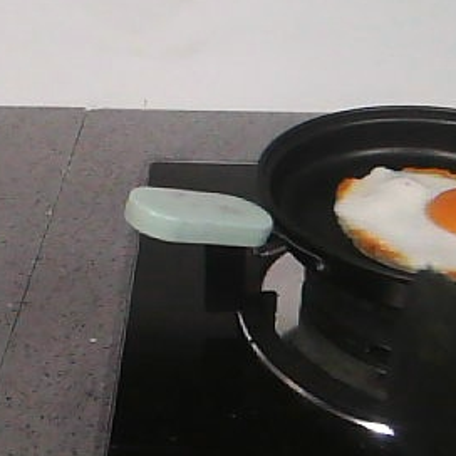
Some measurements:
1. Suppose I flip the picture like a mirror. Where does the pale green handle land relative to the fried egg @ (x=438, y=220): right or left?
right
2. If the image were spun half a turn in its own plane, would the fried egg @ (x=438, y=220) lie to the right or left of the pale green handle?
left
